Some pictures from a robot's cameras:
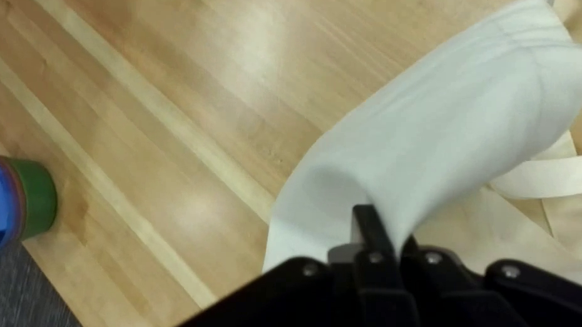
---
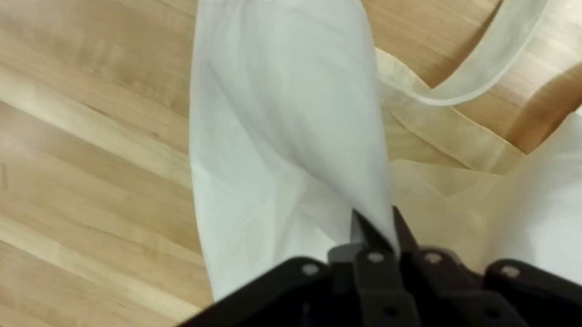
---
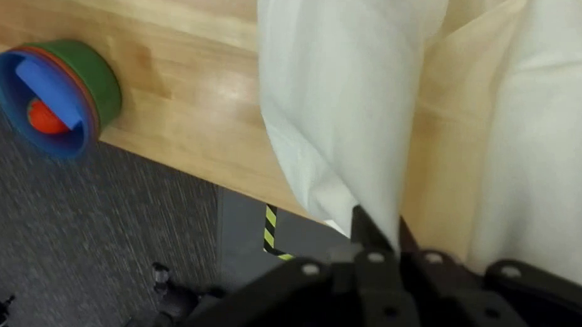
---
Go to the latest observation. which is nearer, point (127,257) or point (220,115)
Point (220,115) is the nearer one.
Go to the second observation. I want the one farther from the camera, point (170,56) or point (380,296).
My answer is point (170,56).
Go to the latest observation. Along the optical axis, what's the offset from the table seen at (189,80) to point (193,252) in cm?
I'd say 191.8 cm.
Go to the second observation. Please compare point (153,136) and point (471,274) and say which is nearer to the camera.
Point (471,274), it seems.
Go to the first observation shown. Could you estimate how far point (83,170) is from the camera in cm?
Approximately 58.0 cm.
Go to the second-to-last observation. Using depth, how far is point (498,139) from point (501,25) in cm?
Roughly 6.8 cm in a straight line.
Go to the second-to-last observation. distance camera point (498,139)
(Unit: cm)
Point (498,139) sits about 28.6 cm away.
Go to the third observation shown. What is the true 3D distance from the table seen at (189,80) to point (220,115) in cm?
About 4.6 cm, straight-line.
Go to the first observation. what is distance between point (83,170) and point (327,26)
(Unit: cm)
Around 36.6 cm, point to point.
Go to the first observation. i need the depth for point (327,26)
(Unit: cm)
Maybe 39.9 cm.
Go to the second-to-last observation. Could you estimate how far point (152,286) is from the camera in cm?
Depth: 39.6 cm.
